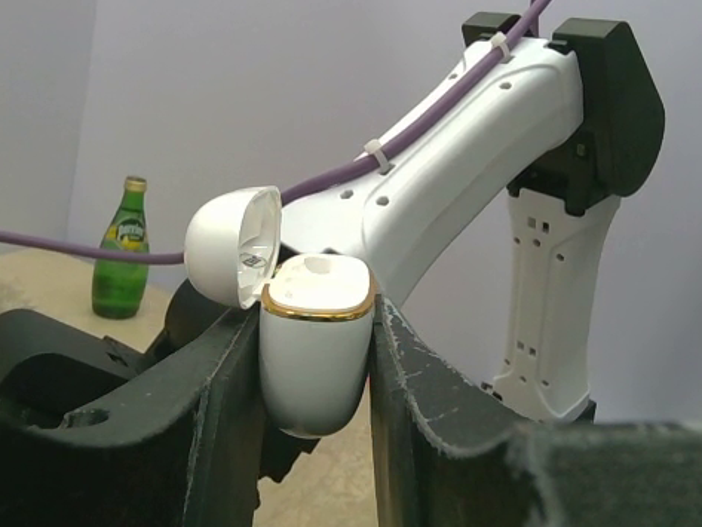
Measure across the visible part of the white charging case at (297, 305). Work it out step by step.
Real size ≈ 5.1 cm
Endpoints: (232, 193), (357, 406)
Size in pixels = √((357 - 232)² + (406 - 193)²) = 247 px
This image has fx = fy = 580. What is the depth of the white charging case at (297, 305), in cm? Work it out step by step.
Depth = focal length · real size / size in pixels = 580 · 5.1 / 247 = 12.0 cm
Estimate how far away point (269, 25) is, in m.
0.83
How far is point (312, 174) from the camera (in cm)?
84.3
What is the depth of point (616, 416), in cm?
76.2
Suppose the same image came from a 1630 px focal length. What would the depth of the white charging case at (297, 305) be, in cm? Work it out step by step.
Depth = focal length · real size / size in pixels = 1630 · 5.1 / 247 = 33.7 cm
